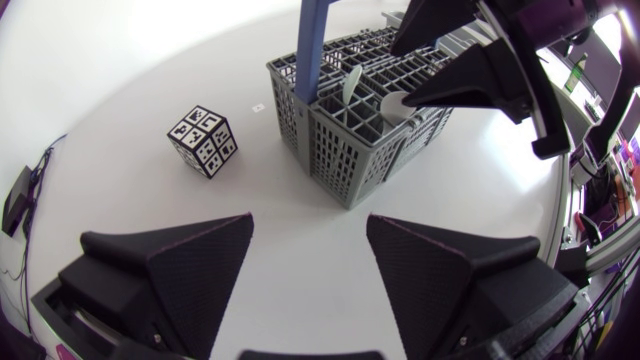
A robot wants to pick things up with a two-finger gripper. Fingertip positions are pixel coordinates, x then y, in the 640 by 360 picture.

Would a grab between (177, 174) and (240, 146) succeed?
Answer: No

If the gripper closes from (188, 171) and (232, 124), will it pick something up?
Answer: Yes

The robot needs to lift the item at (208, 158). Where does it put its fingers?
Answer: [[174, 154], [234, 128]]

